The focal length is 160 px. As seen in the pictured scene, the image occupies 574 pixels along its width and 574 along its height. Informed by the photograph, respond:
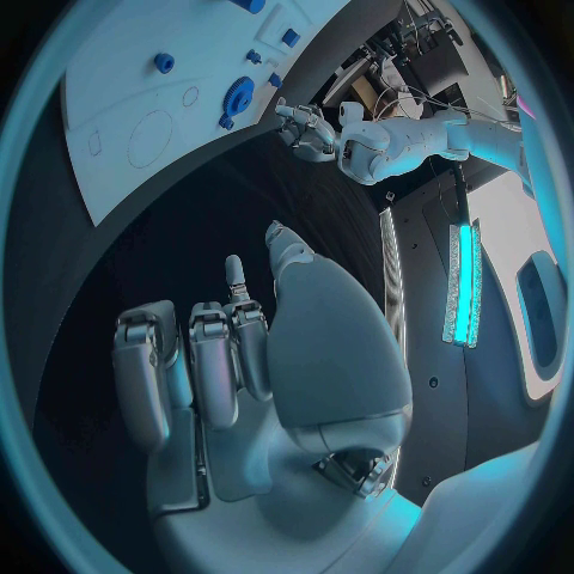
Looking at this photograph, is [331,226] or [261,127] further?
[331,226]

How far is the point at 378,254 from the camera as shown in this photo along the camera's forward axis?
6.214 feet

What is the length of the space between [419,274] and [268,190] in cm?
180.8

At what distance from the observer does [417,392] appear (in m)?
0.94

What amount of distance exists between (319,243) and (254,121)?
0.73 metres

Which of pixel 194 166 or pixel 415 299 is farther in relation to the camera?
pixel 415 299

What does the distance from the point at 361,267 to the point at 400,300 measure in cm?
66.3

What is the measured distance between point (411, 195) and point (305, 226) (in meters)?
2.75

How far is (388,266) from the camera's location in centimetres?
188.5

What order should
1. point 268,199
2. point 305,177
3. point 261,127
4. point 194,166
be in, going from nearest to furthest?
point 194,166, point 261,127, point 268,199, point 305,177

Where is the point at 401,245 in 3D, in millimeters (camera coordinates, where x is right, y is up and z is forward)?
(1677, 468, 1898)

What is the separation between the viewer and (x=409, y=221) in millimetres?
1965

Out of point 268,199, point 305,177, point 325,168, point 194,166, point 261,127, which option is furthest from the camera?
point 325,168

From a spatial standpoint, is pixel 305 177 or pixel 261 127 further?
pixel 305 177

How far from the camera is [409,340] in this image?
1.22 metres

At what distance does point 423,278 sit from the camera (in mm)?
1392

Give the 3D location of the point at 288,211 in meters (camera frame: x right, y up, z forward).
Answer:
(0.034, 0.323, 0.822)

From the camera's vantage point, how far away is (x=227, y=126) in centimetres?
21.5

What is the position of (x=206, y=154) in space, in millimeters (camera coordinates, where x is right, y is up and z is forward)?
(-164, 228, 282)

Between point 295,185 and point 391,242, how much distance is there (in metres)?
1.93

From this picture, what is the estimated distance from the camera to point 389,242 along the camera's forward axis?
2.11 metres

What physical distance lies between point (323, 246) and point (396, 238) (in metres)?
1.85

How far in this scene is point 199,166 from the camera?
0.954ft
